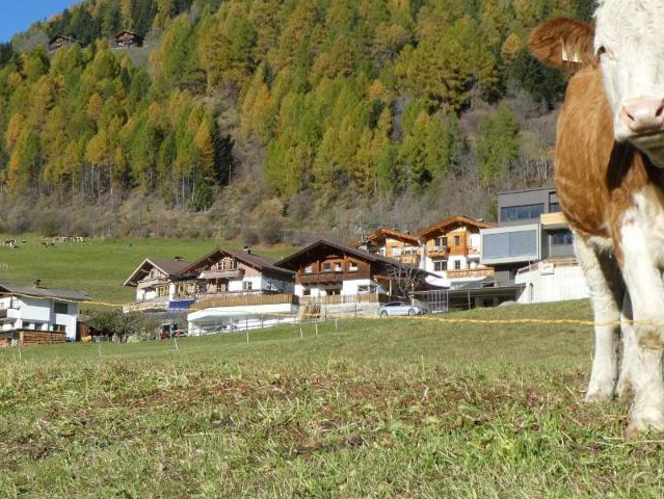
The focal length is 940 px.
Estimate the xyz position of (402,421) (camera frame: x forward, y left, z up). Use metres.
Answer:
(7.78, -0.58, -1.41)

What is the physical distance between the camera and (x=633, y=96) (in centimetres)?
571

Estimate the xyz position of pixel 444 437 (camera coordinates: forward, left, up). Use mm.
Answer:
(7001, -823, -1385)

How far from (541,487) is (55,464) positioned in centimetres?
472

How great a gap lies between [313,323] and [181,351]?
16966mm

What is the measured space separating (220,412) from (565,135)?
4404 mm

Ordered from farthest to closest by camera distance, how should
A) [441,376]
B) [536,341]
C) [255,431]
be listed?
[536,341] > [441,376] > [255,431]

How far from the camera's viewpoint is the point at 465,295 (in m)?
79.7

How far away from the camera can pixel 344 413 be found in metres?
8.57

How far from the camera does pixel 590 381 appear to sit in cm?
939

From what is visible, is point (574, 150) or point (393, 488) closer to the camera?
point (393, 488)

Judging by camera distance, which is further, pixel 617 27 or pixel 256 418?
pixel 256 418

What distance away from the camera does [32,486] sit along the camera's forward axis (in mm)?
7512

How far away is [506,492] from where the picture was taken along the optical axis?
522cm

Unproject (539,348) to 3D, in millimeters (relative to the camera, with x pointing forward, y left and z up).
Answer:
(33144, -7199, -3452)

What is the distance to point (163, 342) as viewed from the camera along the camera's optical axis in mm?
56369

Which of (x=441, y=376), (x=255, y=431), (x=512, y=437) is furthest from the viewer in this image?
(x=441, y=376)

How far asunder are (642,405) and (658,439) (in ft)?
1.49

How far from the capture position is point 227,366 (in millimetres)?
14227

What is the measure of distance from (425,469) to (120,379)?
26.7ft

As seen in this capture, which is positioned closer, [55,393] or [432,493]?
[432,493]

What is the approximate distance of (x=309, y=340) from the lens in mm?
44056

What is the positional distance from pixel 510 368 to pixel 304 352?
24.3 meters
